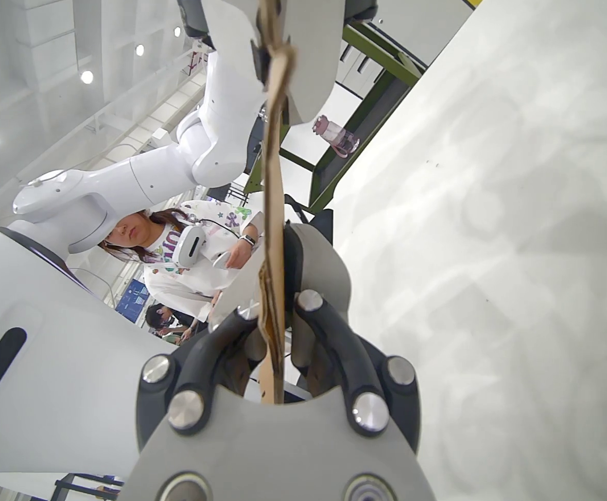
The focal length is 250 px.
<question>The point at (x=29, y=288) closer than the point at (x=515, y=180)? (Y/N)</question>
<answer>N</answer>
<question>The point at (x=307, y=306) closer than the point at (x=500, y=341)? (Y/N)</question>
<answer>Y</answer>
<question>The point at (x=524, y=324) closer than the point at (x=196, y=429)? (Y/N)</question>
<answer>N</answer>
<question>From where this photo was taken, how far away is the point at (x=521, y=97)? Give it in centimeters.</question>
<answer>23.0 cm</answer>
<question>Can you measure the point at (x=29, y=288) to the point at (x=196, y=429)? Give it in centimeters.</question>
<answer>37.2 cm</answer>
